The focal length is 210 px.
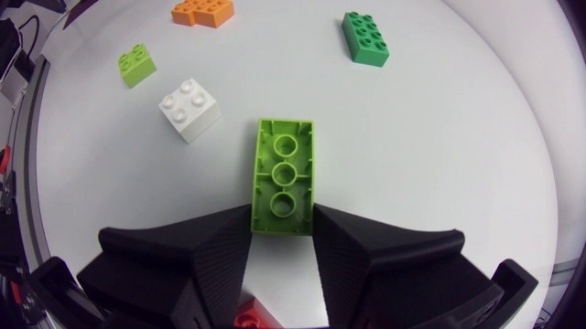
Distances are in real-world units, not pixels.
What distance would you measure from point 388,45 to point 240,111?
17.9cm

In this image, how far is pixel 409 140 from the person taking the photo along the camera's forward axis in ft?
0.484

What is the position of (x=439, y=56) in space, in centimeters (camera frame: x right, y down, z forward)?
(20.9, -13.2, 20.0)

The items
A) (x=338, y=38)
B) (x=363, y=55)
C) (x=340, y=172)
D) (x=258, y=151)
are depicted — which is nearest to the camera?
(x=258, y=151)

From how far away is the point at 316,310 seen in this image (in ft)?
0.334

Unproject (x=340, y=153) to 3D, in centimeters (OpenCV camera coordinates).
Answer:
(3.7, 0.0, 13.9)

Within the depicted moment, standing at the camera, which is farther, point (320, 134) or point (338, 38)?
point (338, 38)

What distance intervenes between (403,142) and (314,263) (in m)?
0.113

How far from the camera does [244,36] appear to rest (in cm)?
17.4

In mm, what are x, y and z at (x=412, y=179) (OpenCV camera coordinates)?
(96, 19, 136)

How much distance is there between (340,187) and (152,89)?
17.0cm

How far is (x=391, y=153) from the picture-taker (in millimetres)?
142

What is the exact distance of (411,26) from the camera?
0.216 m

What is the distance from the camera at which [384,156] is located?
0.141 metres

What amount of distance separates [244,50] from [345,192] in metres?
0.144

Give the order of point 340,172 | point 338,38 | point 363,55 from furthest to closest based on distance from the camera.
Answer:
point 338,38 > point 363,55 > point 340,172

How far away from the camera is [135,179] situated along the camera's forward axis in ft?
0.397

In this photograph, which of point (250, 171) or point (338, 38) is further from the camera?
point (338, 38)

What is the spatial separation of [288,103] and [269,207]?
7.8cm

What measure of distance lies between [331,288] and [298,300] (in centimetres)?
5.2

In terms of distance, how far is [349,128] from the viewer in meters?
0.146

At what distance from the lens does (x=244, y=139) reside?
13.7 centimetres

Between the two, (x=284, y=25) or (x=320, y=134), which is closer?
(x=320, y=134)
